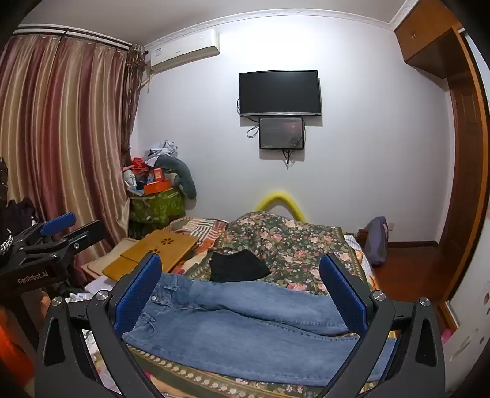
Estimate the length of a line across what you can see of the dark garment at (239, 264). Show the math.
True size: about 23.2 cm
Endpoints: (210, 266), (265, 264)
Size in pixels = sqrt((265 - 210)^2 + (266 - 264)^2) = 55 px
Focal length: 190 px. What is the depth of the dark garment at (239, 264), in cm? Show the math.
Distance from the camera = focal length * true size / size in pixels = 190 * 23.2 / 55 = 80.1 cm
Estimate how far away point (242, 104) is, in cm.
155.5
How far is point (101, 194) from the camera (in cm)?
144.6
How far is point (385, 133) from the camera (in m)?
1.29
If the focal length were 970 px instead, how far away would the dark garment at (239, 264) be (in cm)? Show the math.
Distance from the camera = focal length * true size / size in pixels = 970 * 23.2 / 55 = 409.2 cm
